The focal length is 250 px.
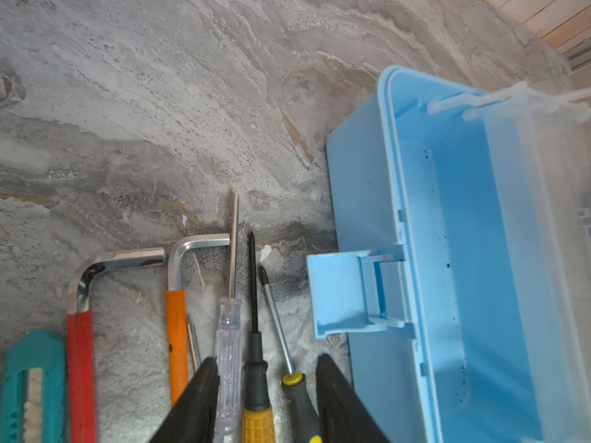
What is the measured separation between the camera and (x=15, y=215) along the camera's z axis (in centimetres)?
11.9

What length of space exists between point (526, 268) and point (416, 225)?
0.087 metres

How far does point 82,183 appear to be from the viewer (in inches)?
5.35

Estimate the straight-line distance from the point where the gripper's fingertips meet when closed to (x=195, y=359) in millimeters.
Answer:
84

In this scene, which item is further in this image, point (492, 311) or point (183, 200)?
point (492, 311)

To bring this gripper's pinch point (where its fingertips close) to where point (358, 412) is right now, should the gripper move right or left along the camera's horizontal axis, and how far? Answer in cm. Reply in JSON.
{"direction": "right", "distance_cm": 2.8}

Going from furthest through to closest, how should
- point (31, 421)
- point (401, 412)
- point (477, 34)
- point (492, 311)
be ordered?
point (477, 34)
point (492, 311)
point (401, 412)
point (31, 421)

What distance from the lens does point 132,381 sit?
13.4 centimetres

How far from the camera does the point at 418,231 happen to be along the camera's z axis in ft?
0.868

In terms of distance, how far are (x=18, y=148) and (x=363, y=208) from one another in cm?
21.4

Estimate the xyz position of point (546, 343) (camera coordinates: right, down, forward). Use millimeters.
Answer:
(164, 75, 183)

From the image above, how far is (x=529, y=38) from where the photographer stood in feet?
1.554

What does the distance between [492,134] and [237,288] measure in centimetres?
21.5

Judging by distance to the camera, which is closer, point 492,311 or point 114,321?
point 114,321

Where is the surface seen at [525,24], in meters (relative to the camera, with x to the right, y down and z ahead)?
(0.412, -0.333, 0.517)

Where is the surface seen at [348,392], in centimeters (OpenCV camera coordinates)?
(1.5, 4.7, 7.5)

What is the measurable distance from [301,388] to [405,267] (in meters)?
0.102

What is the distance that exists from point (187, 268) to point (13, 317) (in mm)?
91

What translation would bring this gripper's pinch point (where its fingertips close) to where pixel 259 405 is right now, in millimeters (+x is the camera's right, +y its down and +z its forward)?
(-11, 56, 61)

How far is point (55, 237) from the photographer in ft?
0.413

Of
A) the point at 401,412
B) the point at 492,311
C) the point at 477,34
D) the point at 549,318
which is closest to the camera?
the point at 401,412

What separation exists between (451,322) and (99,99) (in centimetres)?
34.7

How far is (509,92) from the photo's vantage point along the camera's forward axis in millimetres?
196

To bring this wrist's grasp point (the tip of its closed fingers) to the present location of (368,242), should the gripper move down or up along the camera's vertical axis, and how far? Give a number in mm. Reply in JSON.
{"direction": "up", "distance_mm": 39}

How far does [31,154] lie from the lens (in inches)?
4.97

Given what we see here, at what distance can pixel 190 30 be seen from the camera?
185 millimetres

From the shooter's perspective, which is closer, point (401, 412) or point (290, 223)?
point (401, 412)
